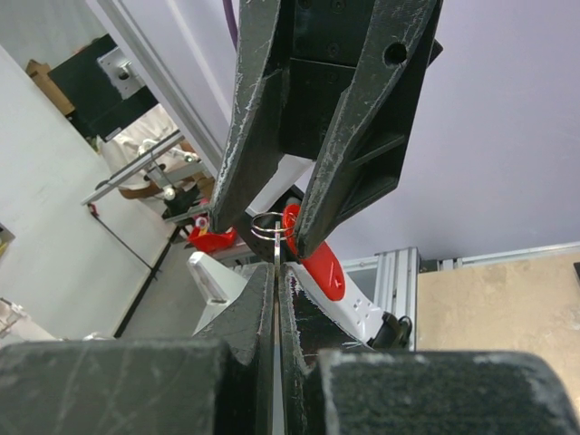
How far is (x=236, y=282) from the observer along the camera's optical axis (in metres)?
1.010

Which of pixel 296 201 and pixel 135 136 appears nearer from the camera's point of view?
pixel 296 201

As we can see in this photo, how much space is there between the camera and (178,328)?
2.447 m

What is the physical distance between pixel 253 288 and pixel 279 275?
1.8cm

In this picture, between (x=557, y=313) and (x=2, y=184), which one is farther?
(x=2, y=184)

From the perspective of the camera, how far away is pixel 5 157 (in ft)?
7.544

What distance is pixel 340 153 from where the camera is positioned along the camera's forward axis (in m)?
0.140

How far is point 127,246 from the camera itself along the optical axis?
2.940m

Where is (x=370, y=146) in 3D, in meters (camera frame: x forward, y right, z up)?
(0.164, 0.033, 0.029)

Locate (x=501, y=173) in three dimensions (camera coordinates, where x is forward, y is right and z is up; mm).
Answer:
(737, 393, 81)

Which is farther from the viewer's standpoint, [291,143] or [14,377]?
[291,143]

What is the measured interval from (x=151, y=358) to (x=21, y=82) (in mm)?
3120

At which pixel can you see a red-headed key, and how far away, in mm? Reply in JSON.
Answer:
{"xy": [325, 266], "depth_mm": 554}

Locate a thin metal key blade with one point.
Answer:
(275,247)

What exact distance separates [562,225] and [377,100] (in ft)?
2.639

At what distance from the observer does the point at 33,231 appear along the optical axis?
2353mm

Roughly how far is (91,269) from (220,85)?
7.604 feet

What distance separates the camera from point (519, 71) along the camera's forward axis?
0.619m

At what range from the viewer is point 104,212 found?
9.286ft
